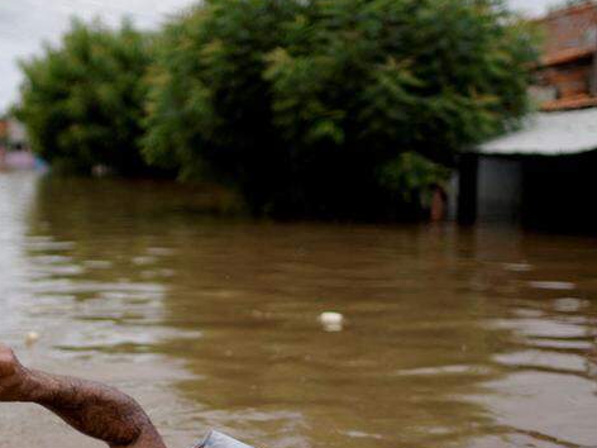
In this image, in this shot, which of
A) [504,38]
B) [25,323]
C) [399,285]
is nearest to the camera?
[25,323]

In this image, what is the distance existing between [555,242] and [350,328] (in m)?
8.36

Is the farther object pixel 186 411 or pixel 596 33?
pixel 596 33

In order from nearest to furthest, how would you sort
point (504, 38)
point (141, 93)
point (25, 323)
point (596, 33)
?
1. point (25, 323)
2. point (504, 38)
3. point (596, 33)
4. point (141, 93)

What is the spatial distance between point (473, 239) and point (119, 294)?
768 centimetres

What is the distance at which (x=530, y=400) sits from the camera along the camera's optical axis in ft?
19.6

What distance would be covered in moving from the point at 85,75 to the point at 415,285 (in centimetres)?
3989

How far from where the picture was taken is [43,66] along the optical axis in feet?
161

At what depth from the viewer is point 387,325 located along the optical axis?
8.17 metres

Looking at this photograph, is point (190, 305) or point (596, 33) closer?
point (190, 305)

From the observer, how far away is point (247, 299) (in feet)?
30.9

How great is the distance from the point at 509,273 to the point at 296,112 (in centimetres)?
772

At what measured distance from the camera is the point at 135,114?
44.7m

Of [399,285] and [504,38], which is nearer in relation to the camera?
[399,285]

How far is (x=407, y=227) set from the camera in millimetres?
18189

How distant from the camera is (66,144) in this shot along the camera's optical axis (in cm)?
4764

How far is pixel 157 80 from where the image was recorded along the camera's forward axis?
68.5 ft

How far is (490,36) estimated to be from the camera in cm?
1891

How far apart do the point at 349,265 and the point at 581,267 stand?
2.67 m

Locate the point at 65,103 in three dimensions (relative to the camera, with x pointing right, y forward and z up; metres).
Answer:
(-11.22, 47.51, 5.87)

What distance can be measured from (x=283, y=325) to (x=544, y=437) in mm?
3142

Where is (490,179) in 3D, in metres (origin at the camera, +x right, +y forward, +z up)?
(3.54, 19.94, 0.81)

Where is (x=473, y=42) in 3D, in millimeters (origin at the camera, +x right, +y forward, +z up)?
(2995, 18732, 3167)
